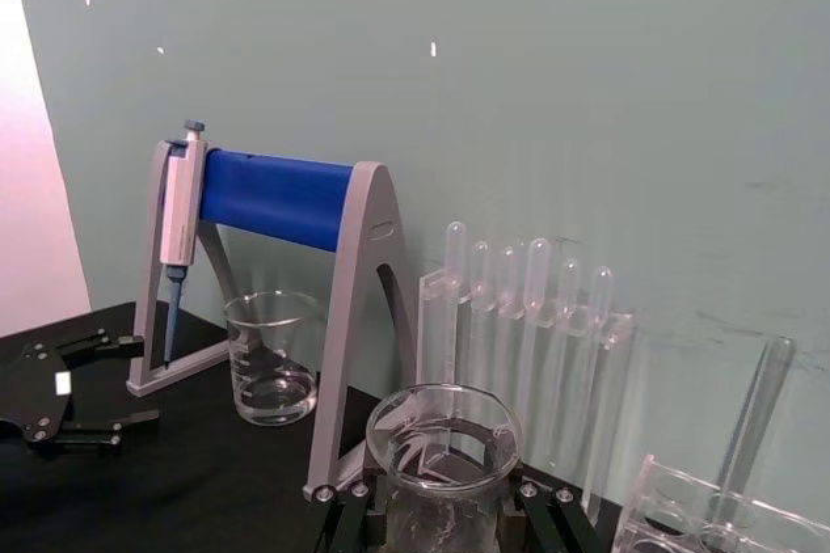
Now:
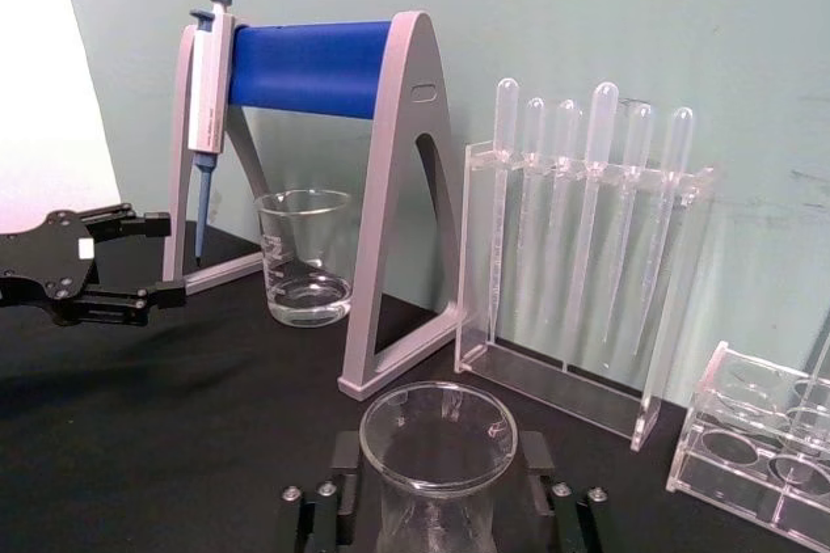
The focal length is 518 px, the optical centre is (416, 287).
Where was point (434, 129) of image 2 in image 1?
[392, 259]
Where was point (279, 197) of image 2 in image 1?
[247, 297]
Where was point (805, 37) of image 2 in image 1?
[699, 207]
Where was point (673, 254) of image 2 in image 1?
[605, 372]
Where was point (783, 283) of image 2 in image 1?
[697, 404]
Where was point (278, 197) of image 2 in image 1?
[246, 297]
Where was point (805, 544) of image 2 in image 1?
out of view
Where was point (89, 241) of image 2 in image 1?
[66, 375]
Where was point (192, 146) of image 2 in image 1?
[163, 259]
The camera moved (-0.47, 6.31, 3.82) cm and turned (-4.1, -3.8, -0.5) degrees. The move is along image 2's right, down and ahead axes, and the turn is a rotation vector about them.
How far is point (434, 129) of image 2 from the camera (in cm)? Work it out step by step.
Match in image 1: (392, 259)
Lens distortion: small
Corrected for the turn = (392, 259) rotated by (4.1, 3.8, 0.5) degrees = (427, 222)
Shift in y = 222 - 129 = 93 px
Pixels from centre = 222 - 287 = -65 px
Depth = (focal length * move down - pixels from centre * move ahead) / shift = (518 * 6.31 - (-65) * 3.82) / 93 = (3268.58 - (-248.3)) / 93 = 3516.88 / 93 = 37.8 cm
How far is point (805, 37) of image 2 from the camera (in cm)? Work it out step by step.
Match in image 1: (699, 207)
Lens distortion: small
Corrected for the turn = (699, 207) rotated by (4.1, 3.8, 0.5) degrees = (751, 167)
Shift in y = 167 - 37 = 130 px
Pixels from centre = 167 - 287 = -120 px
Depth = (focal length * move down - pixels from centre * move ahead) / shift = (518 * 6.31 - (-120) * 3.82) / 130 = (3268.58 - (-458.4)) / 130 = 3726.98 / 130 = 28.7 cm
